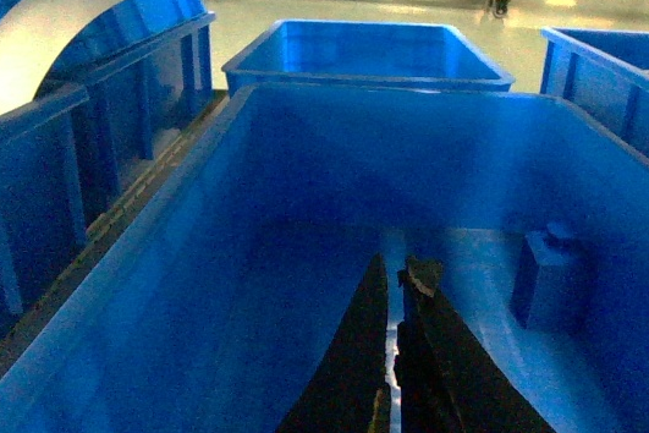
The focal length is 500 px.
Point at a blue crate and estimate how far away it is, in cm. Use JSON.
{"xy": [301, 51], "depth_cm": 91.2}
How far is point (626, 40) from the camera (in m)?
0.895
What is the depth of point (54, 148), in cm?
42.3
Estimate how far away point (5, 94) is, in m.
0.410
